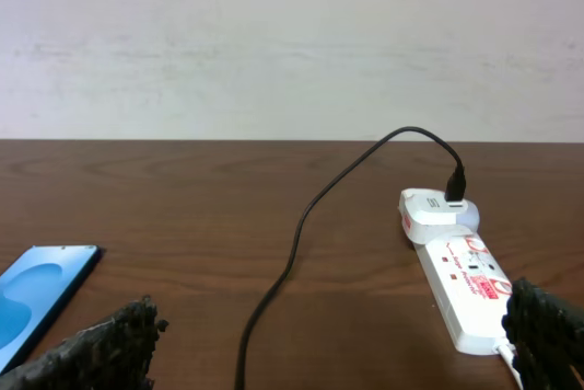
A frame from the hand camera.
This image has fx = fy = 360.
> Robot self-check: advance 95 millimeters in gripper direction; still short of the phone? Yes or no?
Yes
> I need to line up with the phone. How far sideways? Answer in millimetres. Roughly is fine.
250 millimeters left
